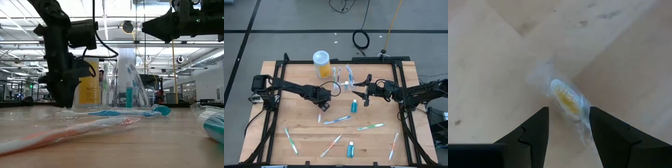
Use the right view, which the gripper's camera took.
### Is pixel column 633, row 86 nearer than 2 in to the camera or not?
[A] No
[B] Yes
[A]

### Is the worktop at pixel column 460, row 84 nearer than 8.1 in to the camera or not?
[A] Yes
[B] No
[A]

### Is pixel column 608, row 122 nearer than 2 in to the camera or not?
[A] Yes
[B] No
[B]

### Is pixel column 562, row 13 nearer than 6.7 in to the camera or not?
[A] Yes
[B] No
[A]

